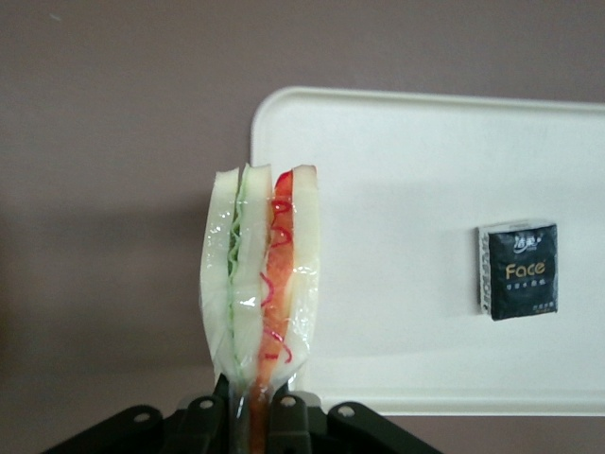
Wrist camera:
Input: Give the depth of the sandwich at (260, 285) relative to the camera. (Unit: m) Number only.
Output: 0.125
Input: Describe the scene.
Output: A black gripper holds a sandwich in clear wrapping in front of a plain greyish-brown surface. Behind it to the right is a white tray with rounded corners. A small dark packet lies on the tray.
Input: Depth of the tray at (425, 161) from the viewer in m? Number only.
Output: 0.293
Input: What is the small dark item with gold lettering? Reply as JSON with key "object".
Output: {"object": "small packet labelled Face"}
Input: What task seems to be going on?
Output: The gripper seems to be moving a wrapped sandwich to or from a tray.
